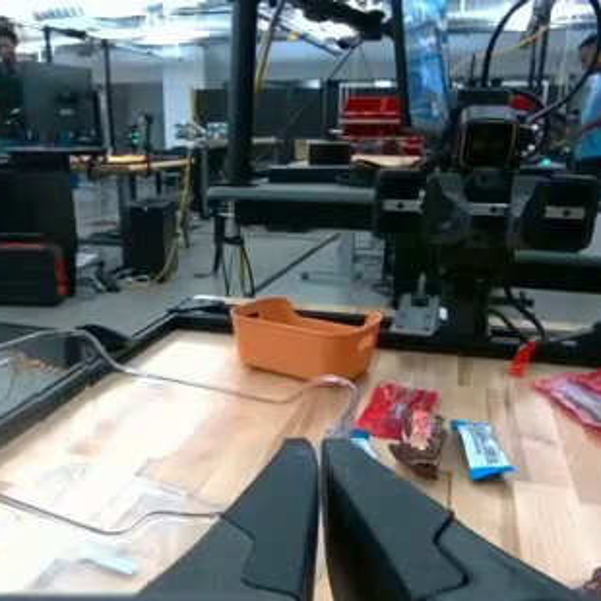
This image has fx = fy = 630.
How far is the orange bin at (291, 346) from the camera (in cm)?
67.4
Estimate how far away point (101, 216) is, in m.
5.360
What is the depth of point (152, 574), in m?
0.372
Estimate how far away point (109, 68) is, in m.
4.921
